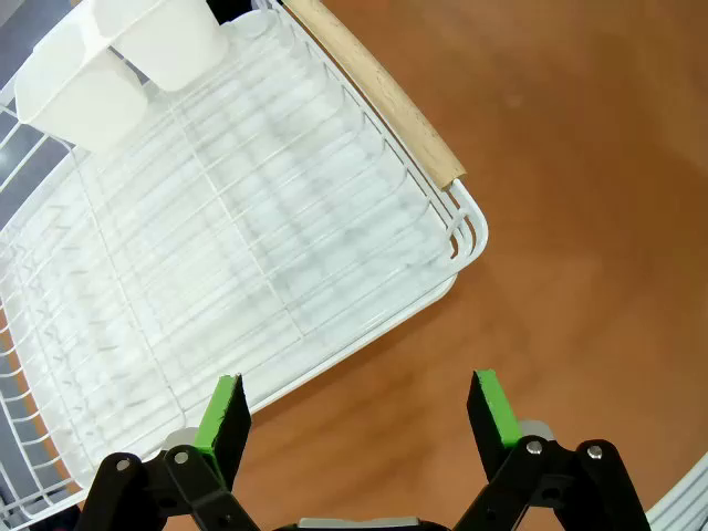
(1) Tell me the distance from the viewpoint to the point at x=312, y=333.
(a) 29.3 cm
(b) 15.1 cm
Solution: (a) 29.3 cm
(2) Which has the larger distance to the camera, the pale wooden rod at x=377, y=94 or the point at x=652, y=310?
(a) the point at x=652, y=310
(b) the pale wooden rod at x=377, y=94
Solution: (a) the point at x=652, y=310
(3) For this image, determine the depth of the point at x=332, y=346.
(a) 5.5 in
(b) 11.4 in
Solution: (b) 11.4 in
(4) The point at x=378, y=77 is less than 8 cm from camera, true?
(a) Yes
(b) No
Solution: (b) No
